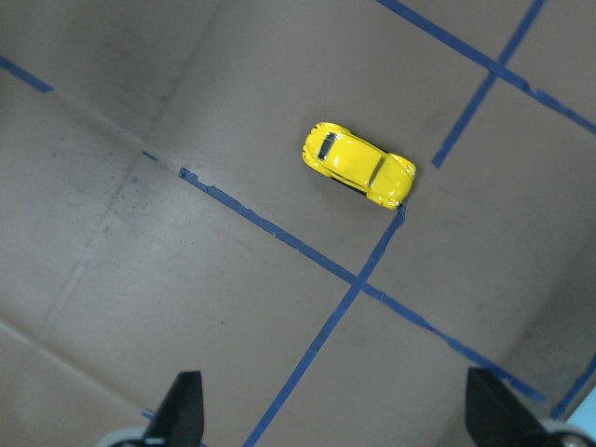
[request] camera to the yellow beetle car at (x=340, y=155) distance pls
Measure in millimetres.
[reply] About 385 millimetres
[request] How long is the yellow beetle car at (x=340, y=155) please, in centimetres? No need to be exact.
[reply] About 11 centimetres
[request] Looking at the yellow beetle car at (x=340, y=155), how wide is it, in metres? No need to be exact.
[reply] About 0.04 metres
